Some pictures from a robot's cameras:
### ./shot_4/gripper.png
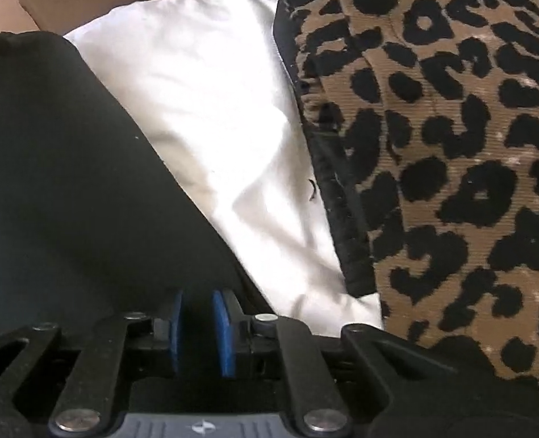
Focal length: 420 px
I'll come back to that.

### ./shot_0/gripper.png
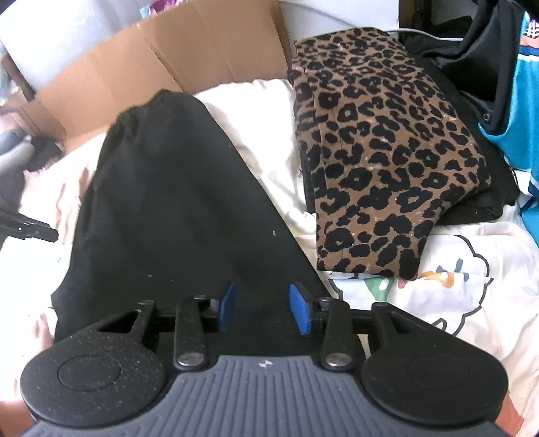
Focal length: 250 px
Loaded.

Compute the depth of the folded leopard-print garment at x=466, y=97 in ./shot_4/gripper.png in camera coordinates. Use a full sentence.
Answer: The distance between the lens and the folded leopard-print garment at x=466, y=97 in ./shot_4/gripper.png is 13.6 cm.
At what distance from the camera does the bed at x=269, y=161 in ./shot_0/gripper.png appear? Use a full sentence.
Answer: From where the picture was taken, the bed at x=269, y=161 in ./shot_0/gripper.png is about 29.8 cm away.
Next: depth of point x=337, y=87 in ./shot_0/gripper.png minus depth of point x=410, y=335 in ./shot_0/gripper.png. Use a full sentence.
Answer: The depth of point x=337, y=87 in ./shot_0/gripper.png exceeds that of point x=410, y=335 in ./shot_0/gripper.png by 17.9 cm.
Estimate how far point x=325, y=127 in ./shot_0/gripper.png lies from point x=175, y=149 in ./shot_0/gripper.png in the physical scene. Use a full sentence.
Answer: Measured in 3D, the distance from point x=175, y=149 in ./shot_0/gripper.png to point x=325, y=127 in ./shot_0/gripper.png is 21.4 cm.
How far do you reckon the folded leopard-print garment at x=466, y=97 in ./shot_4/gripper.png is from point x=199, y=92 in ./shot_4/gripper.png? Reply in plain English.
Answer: Straight-line distance, the folded leopard-print garment at x=466, y=97 in ./shot_4/gripper.png to point x=199, y=92 in ./shot_4/gripper.png: 16.5 cm.
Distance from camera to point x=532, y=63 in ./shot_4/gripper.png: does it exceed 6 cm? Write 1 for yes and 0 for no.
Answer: 1
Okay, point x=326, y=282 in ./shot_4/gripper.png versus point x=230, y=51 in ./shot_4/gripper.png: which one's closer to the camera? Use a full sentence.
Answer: Comparing point x=326, y=282 in ./shot_4/gripper.png with point x=230, y=51 in ./shot_4/gripper.png, the nearer to the camera is point x=326, y=282 in ./shot_4/gripper.png.
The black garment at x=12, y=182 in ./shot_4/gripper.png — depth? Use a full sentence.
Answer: The black garment at x=12, y=182 in ./shot_4/gripper.png is at a depth of 17.5 cm.
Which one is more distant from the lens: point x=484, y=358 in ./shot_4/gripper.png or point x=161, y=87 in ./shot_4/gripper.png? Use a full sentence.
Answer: Of point x=484, y=358 in ./shot_4/gripper.png and point x=161, y=87 in ./shot_4/gripper.png, the more distant from the viewpoint is point x=161, y=87 in ./shot_4/gripper.png.
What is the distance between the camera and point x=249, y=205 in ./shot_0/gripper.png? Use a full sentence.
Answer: The camera sees point x=249, y=205 in ./shot_0/gripper.png at a depth of 26.0 cm.
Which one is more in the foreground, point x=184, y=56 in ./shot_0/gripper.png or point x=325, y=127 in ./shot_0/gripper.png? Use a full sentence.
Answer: In the depth comparison of point x=184, y=56 in ./shot_0/gripper.png and point x=325, y=127 in ./shot_0/gripper.png, the closer one is point x=325, y=127 in ./shot_0/gripper.png.
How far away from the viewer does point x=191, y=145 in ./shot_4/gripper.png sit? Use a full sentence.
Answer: Point x=191, y=145 in ./shot_4/gripper.png has a depth from the camera of 22.4 cm.
